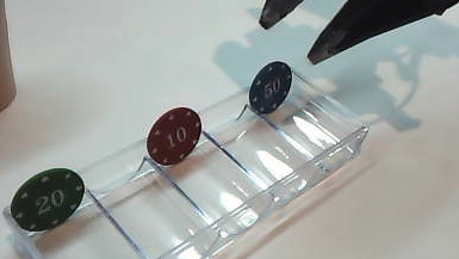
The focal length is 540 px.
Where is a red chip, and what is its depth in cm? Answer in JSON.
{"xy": [175, 134], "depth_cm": 31.6}
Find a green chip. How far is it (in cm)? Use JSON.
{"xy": [50, 195], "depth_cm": 27.4}
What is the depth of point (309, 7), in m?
0.486
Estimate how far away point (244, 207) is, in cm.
31.4
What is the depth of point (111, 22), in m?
0.439
